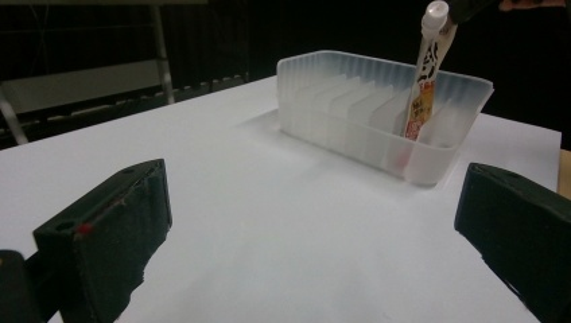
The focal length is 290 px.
Does the camera see the bin at [337, 101] at a greater distance than the spot at pixel [209, 86]?
Answer:
No
Does the camera see the spot at pixel [338, 171] at a greater distance than the spot at pixel [438, 92]?
Answer:
No
Does the camera see the spot at pixel [61, 158] at a greater distance than the spot at pixel [208, 261]?
Answer:
Yes
Quick one: depth of the spot at pixel [135, 158] in inches? Just the number.
Answer:
13.2
